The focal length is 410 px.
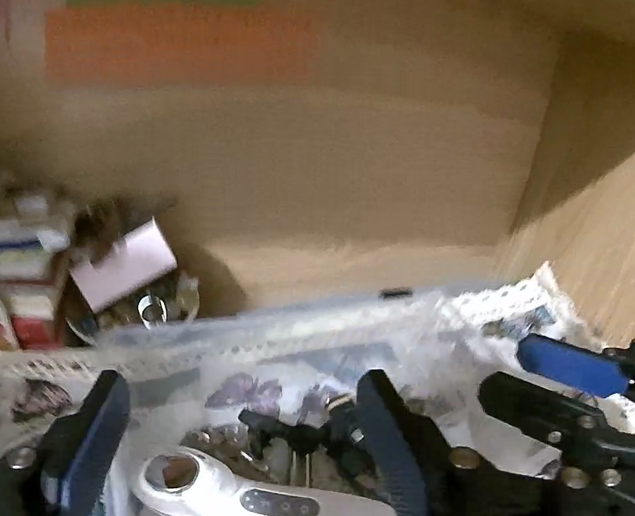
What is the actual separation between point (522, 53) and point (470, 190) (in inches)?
6.85

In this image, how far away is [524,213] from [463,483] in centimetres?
48.7

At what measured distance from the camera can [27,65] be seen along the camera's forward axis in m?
0.21

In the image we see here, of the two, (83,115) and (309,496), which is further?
(83,115)

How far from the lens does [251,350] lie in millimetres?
322

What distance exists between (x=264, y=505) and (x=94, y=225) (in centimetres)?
20.9

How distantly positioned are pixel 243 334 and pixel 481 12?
0.38 m

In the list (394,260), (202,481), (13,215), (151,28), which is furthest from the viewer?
(394,260)

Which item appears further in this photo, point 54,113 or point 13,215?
point 54,113

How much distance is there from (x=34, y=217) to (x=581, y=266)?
20.71 inches

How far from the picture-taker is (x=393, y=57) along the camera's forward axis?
0.33 metres

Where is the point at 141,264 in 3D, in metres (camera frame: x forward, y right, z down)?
(0.261, -0.120, 0.004)

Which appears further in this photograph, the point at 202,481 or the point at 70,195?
the point at 70,195

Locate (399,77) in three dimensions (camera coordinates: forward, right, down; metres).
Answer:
(0.339, 0.079, -0.162)

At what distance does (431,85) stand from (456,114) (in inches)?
1.84

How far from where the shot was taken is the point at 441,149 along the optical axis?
40.0cm

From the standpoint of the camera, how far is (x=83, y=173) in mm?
277

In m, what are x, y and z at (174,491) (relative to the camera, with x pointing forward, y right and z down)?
(0.176, -0.070, 0.121)

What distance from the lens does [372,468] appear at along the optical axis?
0.25 m

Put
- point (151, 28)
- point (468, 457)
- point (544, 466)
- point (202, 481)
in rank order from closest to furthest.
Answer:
point (468, 457)
point (202, 481)
point (151, 28)
point (544, 466)

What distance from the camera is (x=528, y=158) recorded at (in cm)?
45.4

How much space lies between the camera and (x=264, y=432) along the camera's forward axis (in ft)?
0.80

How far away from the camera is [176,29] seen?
0.25 m
